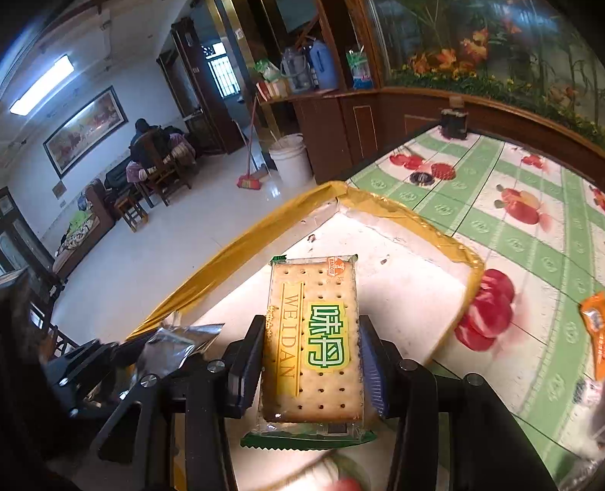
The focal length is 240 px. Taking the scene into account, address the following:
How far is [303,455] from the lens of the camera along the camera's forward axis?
11.3 centimetres

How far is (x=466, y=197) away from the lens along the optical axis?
0.249m

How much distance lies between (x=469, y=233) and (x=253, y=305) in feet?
0.788

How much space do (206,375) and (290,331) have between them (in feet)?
0.156

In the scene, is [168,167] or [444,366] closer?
[444,366]

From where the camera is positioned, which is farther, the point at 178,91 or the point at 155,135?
the point at 178,91

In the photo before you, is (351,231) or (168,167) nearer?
(351,231)

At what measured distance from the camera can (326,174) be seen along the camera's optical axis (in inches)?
66.75

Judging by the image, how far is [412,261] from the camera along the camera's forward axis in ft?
0.670

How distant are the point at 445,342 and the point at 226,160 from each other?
3.552 m

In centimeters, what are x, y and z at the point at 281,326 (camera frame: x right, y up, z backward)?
(-1.0, -3.9, -10.9)

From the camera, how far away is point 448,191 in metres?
0.267

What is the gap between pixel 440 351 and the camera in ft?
0.465

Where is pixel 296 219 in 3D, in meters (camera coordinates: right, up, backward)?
(-0.007, 0.028, -0.252)

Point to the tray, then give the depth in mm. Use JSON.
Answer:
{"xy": [400, 298], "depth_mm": 183}

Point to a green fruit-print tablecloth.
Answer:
[532,234]

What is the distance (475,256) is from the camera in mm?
148

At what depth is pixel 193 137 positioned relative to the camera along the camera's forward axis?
3.796 m

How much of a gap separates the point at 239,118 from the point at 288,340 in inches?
163.23

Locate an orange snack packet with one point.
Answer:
[597, 334]
